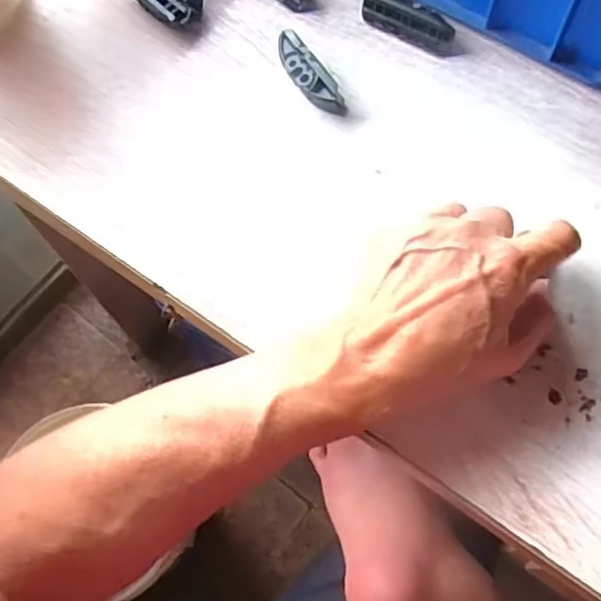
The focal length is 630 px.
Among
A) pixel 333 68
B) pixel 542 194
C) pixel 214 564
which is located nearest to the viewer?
pixel 542 194

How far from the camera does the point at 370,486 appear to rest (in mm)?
523

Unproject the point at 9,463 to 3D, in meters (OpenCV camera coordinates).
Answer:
(-0.138, 0.078, 0.295)

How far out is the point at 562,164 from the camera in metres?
0.411

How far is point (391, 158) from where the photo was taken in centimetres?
41.6

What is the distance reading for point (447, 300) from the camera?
30.6cm

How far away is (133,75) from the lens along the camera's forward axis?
0.452m

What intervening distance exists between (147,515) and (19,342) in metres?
1.014

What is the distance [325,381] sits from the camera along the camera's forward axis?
301 mm

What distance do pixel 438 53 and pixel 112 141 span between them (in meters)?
0.237

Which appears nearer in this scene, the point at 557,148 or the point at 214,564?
the point at 557,148

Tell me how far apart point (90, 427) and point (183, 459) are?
0.050 m

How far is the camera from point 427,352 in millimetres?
303

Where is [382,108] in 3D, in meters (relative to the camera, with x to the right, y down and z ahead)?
(0.056, -0.132, 0.430)

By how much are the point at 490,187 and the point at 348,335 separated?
163 mm

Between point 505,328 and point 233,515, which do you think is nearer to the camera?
point 505,328

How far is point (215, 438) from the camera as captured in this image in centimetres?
30.0

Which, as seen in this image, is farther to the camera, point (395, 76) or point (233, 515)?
point (233, 515)

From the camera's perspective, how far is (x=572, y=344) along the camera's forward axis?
36.3 centimetres

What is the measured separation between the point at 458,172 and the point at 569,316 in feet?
0.376

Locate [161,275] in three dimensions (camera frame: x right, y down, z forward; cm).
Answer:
(-8.6, -1.6, 38.6)

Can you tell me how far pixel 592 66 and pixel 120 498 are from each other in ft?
1.296

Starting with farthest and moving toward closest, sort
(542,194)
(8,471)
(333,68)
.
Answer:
1. (333,68)
2. (542,194)
3. (8,471)
